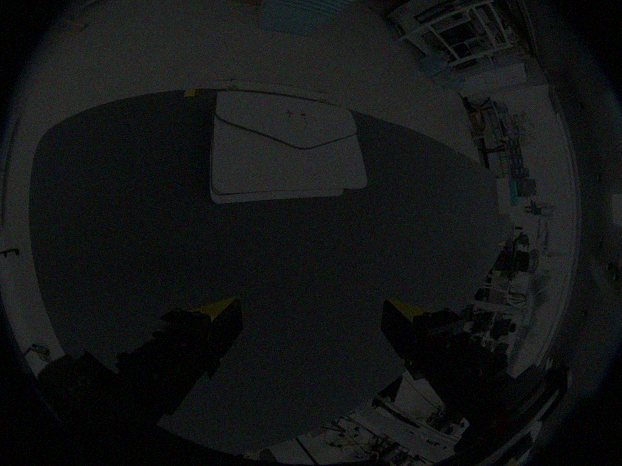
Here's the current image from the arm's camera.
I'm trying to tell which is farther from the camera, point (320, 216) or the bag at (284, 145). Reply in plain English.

Point (320, 216) is deeper.

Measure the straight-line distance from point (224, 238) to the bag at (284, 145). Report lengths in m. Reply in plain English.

roughly 0.134 m

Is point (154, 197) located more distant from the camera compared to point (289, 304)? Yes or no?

No

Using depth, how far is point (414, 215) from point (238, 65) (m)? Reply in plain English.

About 1.332 m apart.

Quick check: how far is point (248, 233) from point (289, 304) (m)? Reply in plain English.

About 0.119 m, straight-line.

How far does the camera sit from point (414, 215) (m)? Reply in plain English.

0.436 m, roughly.

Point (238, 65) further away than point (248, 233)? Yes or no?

Yes

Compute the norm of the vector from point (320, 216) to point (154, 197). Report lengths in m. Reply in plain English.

Estimated: 0.237 m.

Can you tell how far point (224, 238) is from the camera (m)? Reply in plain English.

I'd say 0.244 m.

